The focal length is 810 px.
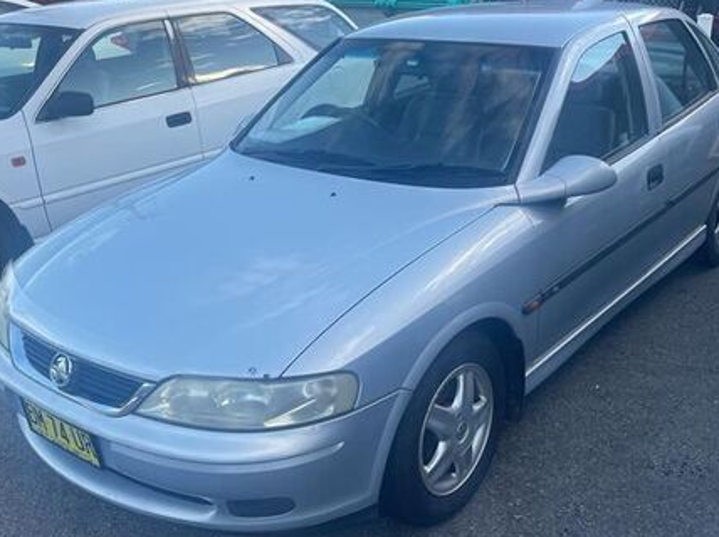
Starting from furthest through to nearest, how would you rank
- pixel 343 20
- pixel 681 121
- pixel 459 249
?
1. pixel 343 20
2. pixel 681 121
3. pixel 459 249

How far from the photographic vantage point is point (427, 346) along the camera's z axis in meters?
2.42

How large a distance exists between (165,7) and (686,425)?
388 centimetres

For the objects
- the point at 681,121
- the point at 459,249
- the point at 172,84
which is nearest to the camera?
the point at 459,249

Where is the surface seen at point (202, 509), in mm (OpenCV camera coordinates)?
(-446, 685, 2314)

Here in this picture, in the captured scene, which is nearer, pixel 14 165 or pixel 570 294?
pixel 570 294

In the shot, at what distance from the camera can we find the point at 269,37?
557 centimetres

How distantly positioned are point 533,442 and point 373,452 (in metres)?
1.07

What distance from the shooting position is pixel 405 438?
2.42 metres

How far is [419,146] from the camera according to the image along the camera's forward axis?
10.4 feet

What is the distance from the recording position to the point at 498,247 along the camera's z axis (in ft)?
8.89

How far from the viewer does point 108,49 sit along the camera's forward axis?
189 inches

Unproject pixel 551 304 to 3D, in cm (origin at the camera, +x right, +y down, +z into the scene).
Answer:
(72, 14, 303)

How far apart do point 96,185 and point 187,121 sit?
0.69 metres

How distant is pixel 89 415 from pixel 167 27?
11.0ft

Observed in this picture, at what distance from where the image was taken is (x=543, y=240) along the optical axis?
2900 millimetres

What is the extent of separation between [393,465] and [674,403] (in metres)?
1.54

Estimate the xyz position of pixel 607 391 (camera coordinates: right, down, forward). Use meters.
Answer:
(1.07, 0.53, 3.50)

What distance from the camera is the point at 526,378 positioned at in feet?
9.78

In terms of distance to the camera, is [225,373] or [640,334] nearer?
[225,373]

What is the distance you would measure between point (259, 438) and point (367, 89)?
1.88 meters

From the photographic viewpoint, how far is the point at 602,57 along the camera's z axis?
3459 mm

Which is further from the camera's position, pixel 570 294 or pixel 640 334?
pixel 640 334
